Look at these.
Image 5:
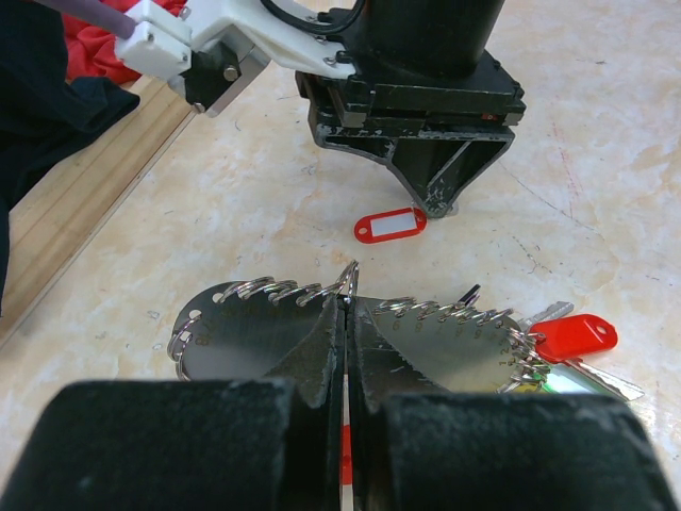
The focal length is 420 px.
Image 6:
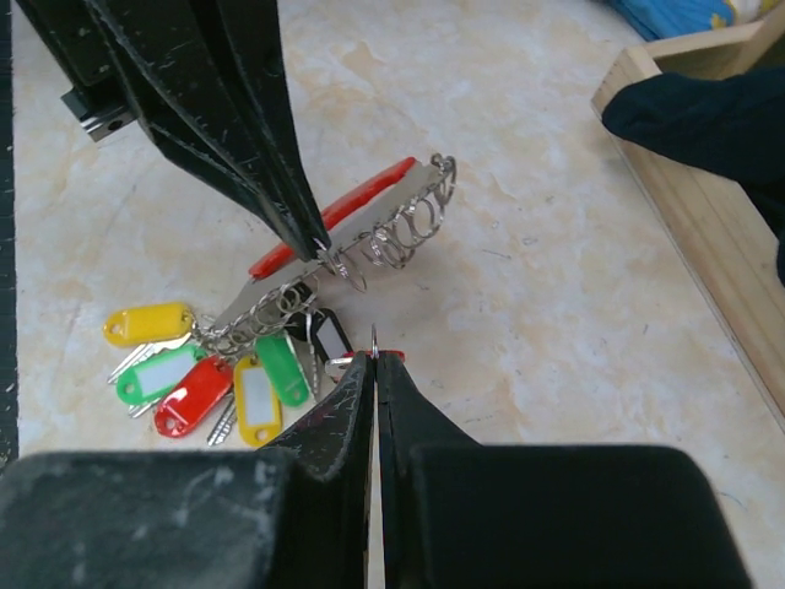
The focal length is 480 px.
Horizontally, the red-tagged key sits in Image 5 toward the right.
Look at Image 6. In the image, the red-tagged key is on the left.
